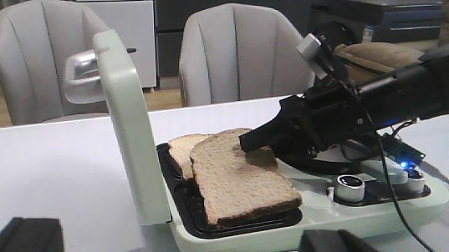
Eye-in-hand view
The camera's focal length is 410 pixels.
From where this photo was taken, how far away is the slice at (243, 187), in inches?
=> 18.7 inches
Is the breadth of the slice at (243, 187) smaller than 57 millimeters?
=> No
